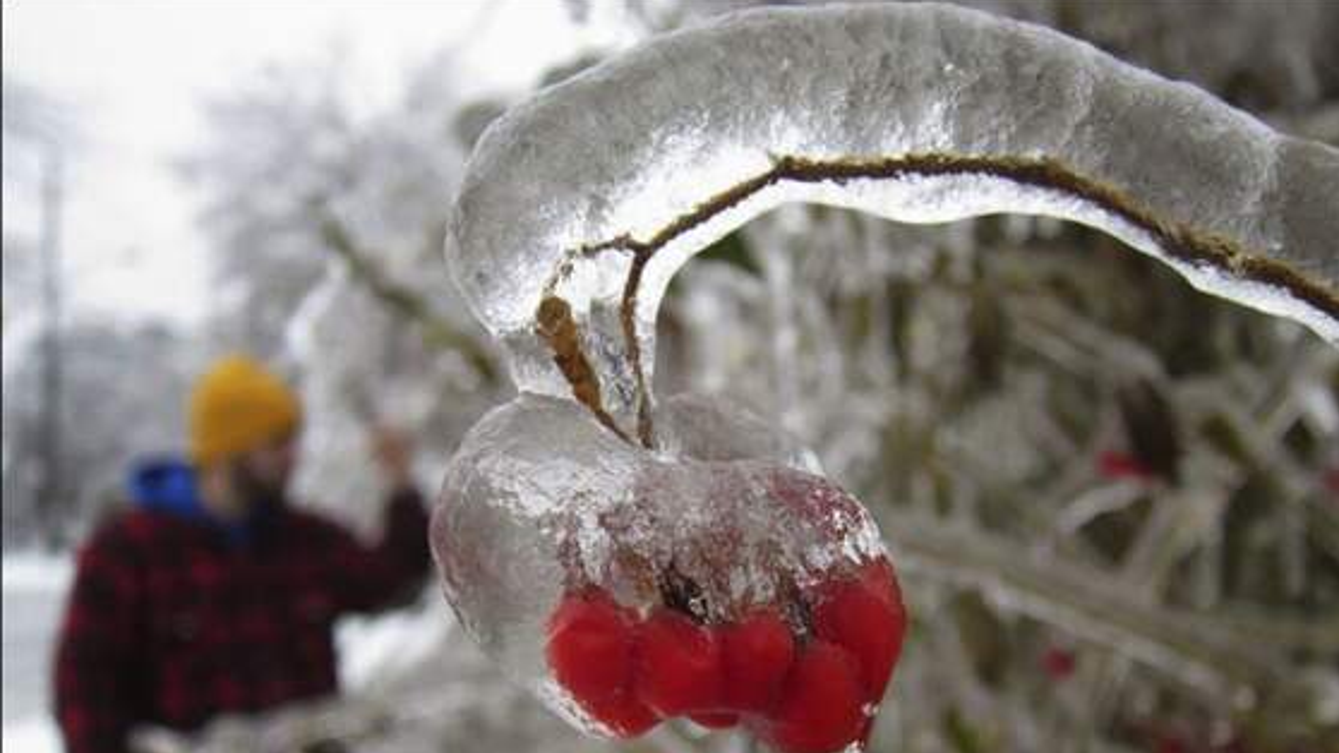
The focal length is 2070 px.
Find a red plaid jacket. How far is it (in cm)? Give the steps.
Position in the image: (212, 627)
Endpoints: (53, 703), (423, 516)
Size in pixels = √((423 − 53)² + (703 − 516)²) = 415 px
Real size ≈ 76.3 cm
Distance = focal length × real size / size in pixels = 2070 × 76.3 / 415 = 380.6 cm
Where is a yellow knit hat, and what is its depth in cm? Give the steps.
Position in the image: (238, 411)
Endpoints: (190, 437), (286, 384)
Size in pixels = √((286 − 190)² + (437 − 384)²) = 110 px
Real size ≈ 21.5 cm
Distance = focal length × real size / size in pixels = 2070 × 21.5 / 110 = 404.6 cm
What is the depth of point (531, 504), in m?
1.391
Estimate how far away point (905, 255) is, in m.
3.194
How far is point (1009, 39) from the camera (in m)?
1.502
